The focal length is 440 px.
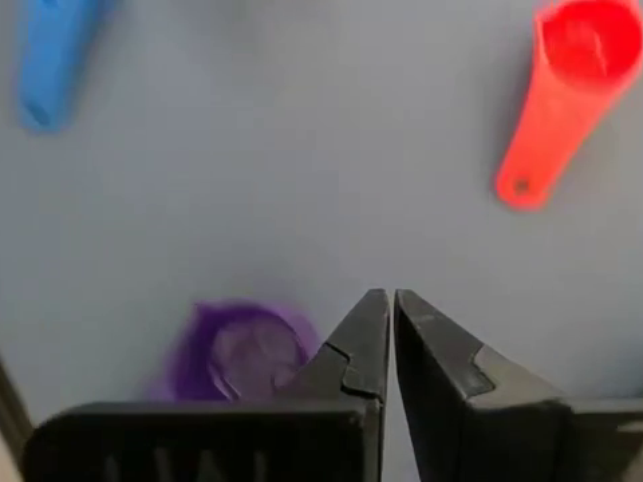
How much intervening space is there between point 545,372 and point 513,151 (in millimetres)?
138

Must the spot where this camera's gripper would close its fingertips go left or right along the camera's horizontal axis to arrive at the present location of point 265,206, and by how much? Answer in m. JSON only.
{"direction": "left", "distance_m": 0.055}

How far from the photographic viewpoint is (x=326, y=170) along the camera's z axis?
11.18 inches

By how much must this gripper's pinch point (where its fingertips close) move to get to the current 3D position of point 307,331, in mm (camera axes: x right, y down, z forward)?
(-28, 38, 171)

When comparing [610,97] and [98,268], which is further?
[98,268]

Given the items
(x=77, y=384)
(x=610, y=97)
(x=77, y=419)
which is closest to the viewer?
(x=77, y=419)

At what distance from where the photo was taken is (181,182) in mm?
297

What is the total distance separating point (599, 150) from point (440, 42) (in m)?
0.12

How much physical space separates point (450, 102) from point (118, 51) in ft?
0.75

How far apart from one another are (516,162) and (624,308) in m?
0.11

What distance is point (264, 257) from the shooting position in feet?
0.94

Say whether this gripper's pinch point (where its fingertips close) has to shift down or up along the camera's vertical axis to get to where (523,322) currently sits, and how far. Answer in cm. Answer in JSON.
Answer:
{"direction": "down", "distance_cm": 3.1}

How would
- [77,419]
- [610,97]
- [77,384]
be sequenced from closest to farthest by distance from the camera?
[77,419] → [610,97] → [77,384]

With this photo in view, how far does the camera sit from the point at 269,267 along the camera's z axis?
285 millimetres

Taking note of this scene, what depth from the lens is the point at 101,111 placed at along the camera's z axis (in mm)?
309

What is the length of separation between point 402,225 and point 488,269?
0.06m

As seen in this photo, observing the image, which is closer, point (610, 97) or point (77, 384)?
point (610, 97)

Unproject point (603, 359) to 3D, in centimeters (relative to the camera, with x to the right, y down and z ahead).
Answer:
(17.3, 7.3, 25.1)

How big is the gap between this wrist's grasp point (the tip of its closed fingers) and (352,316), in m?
0.03

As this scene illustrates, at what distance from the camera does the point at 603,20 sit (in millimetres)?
242

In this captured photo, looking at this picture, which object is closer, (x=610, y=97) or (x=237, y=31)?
(x=610, y=97)

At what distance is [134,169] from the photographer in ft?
0.99

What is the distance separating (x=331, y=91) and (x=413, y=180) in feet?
0.26

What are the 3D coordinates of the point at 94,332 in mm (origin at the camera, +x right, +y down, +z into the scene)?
(-148, 60, 299)

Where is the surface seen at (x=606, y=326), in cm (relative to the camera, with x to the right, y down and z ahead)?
(17.5, 5.2, 25.3)

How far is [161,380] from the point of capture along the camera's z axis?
290 mm

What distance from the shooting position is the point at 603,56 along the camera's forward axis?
24.3cm
